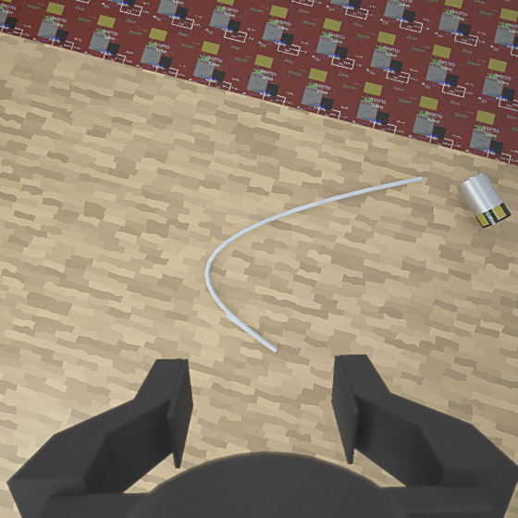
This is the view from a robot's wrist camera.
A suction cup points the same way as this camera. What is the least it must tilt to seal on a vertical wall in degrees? about 84°
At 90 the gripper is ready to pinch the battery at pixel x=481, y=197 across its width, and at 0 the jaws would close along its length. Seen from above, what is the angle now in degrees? about 63°
